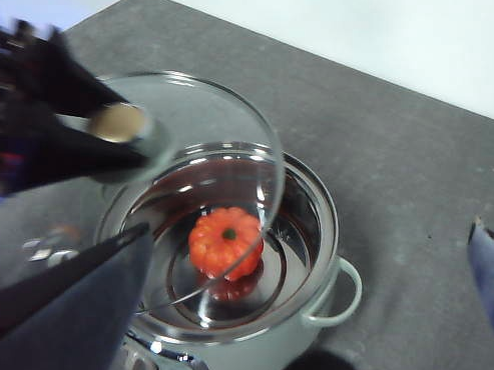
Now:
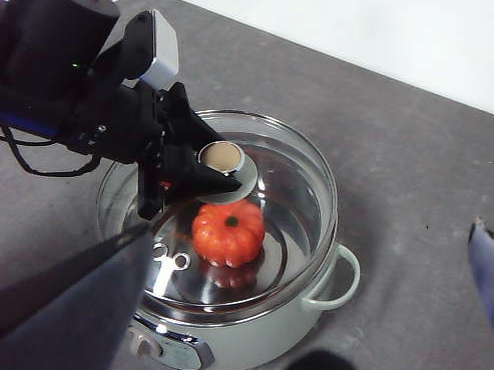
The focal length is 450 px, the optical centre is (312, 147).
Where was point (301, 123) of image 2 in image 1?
[300, 130]
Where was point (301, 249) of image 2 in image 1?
[301, 261]
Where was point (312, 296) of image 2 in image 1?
[312, 312]
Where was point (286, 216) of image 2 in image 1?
[285, 227]
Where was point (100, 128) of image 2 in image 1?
moved
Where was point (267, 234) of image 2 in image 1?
[265, 246]
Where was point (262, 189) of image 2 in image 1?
[261, 199]
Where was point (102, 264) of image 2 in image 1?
on the gripper
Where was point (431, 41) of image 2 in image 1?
[433, 46]
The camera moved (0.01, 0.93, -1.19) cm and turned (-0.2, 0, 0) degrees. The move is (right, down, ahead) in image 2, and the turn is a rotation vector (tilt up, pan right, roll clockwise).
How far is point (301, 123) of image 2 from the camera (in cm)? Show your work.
Match in image 1: (300, 130)
Lens distortion: small
Without the rotation = (300, 130) rotated by (0.2, 0, 0) degrees = (300, 128)
Disparity in y = 128 − 123 = 5 px, too small to triangulate
Depth ≈ 75.7 cm
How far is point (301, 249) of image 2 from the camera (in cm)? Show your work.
Match in image 1: (301, 261)
Lens distortion: small
Without the rotation = (301, 261) rotated by (0.2, 0, 0) degrees = (301, 259)
Disparity in y = 259 − 249 = 10 px
Pixels from centre = 259 − 147 = 112 px
Depth = (focal length × move down − pixels from centre × move ahead) / disparity = (450 × 0.93 − 112 × (-1.19)) / 10 = (418.5 − (-133.28)) / 10 = 551.78 / 10 = 55.2 cm
